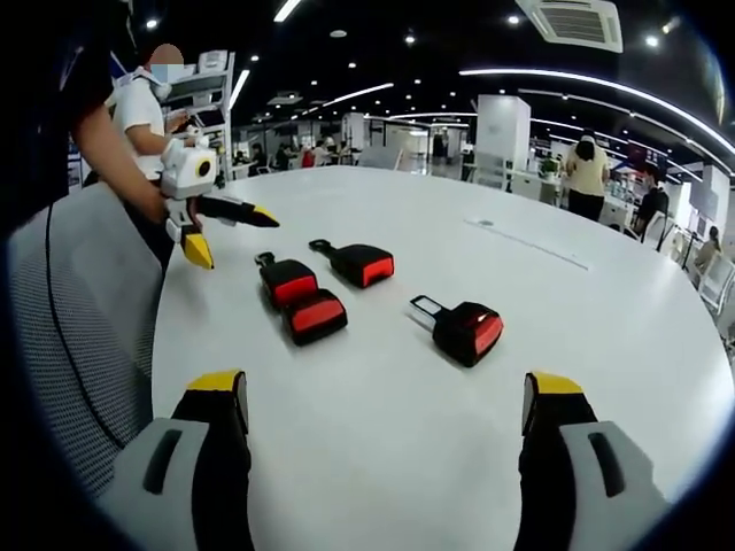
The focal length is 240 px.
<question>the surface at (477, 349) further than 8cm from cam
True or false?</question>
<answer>true</answer>
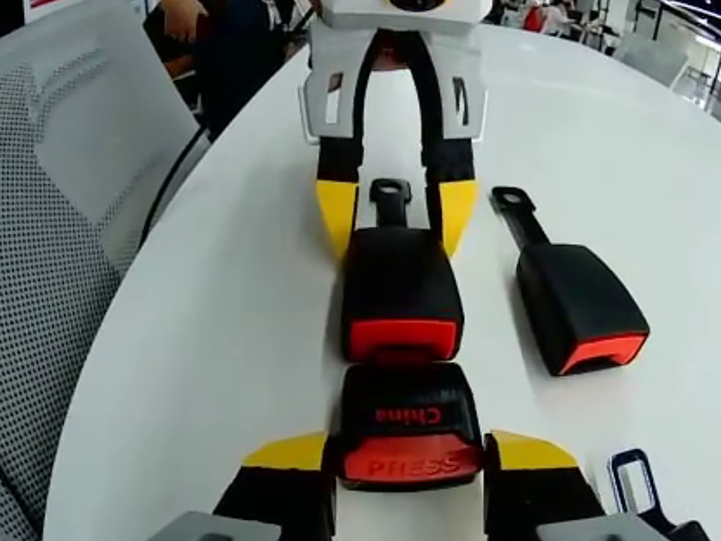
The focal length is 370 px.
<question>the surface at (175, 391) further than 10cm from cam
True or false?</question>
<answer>true</answer>
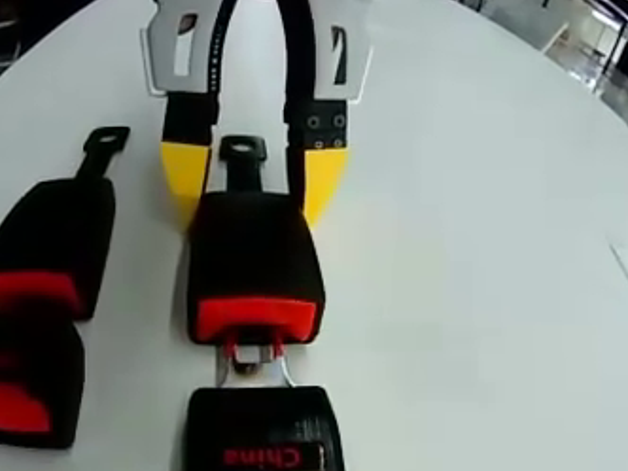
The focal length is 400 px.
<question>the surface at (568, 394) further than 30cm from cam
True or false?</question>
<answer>false</answer>
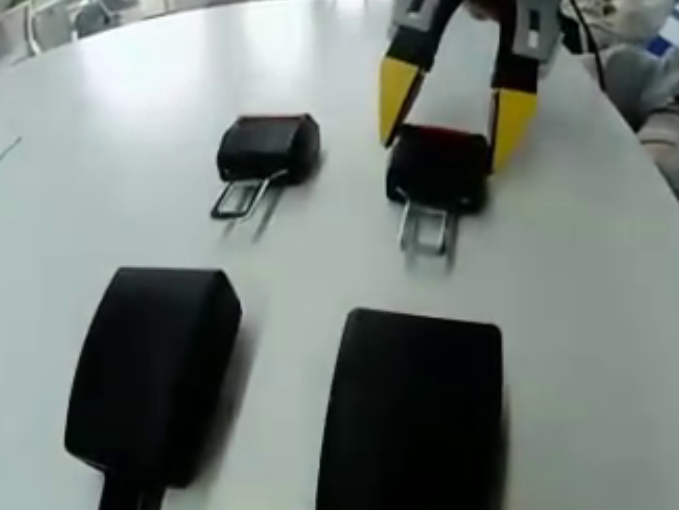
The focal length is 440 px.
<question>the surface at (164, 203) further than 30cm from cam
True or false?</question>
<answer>false</answer>
